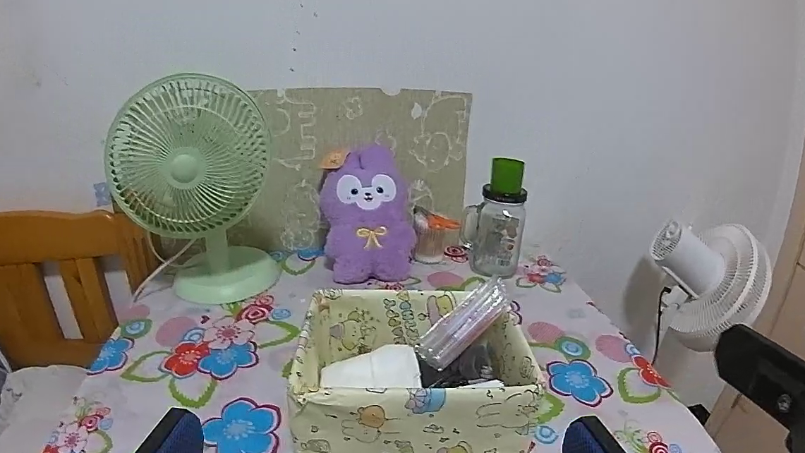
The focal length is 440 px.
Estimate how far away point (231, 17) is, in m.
0.57
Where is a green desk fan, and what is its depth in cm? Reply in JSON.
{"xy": [190, 140], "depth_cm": 45.0}
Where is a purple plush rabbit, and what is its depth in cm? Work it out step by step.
Location: (370, 239)
Opposite edges: (327, 219), (407, 210)
Size in pixels = sqrt((407 - 327)^2 + (219 - 210)^2) = 81 px
True size: about 12.3 cm
Depth = focal length * true size / size in pixels = 440 * 12.3 / 81 = 66.8 cm
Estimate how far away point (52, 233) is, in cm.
64.6
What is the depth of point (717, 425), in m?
1.12
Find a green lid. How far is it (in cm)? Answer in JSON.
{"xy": [507, 172], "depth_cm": 61.3}
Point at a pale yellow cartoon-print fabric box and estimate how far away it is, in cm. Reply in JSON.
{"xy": [339, 427], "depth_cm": 31.6}
